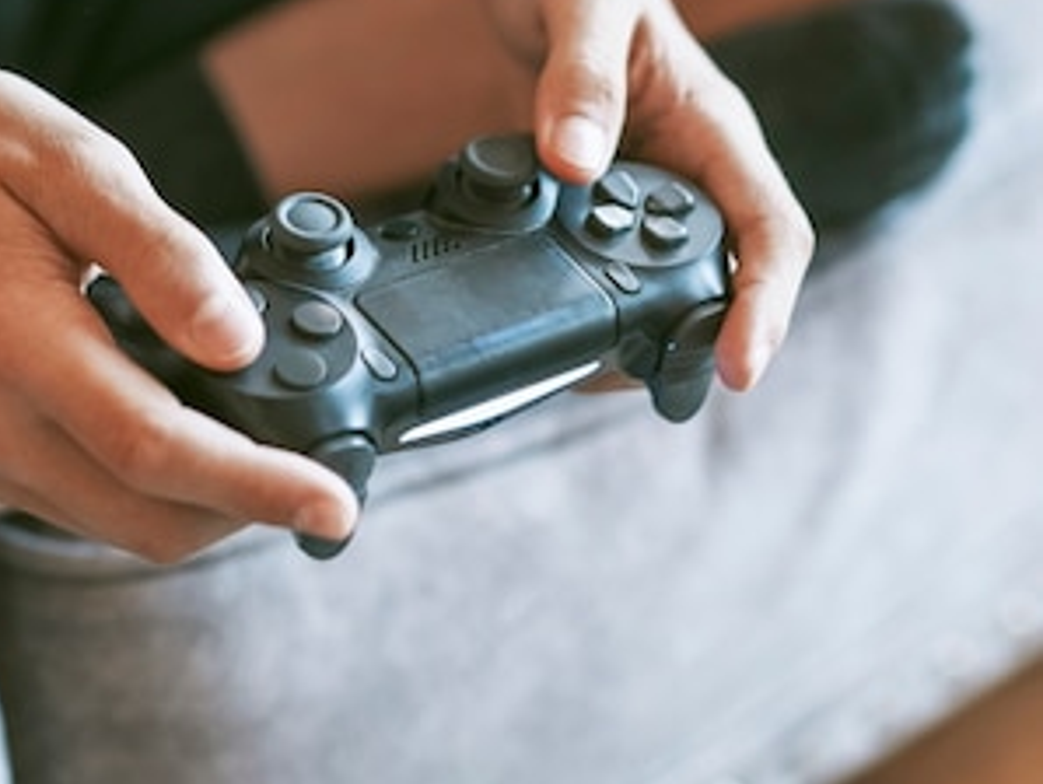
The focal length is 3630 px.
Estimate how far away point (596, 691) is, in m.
1.102
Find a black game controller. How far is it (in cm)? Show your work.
Location: (460, 306)
Edge pixels: (131, 355), (726, 257)
Size in the image = sqrt((726 - 131)**2 + (355 - 257)**2) = 603 px
Real size ~ 14.9 cm
Depth = focal length * real size / size in the image = 3630 * 14.9 / 603 = 89.7 cm
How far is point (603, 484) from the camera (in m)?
1.101
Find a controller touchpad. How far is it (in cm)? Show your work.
Location: (491, 313)
Edge pixels: (372, 323), (614, 306)
Size in the image = sqrt((614 - 372)**2 + (323 - 306)**2) = 243 px
Real size ~ 6.0 cm
Depth = focal length * real size / size in the image = 3630 * 6.0 / 243 = 89.6 cm
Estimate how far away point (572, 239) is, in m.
0.917
